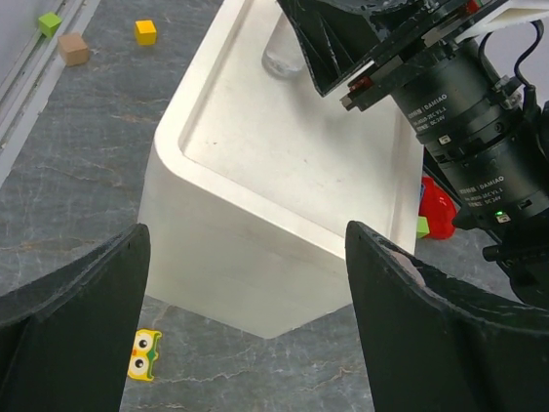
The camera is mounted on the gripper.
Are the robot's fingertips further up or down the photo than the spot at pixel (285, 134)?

Down.

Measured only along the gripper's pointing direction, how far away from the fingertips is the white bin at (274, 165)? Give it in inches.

4.8 inches.

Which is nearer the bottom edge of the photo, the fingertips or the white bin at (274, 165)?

The fingertips.

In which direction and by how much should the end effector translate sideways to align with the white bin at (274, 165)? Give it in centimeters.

Right: 2.0 centimeters.

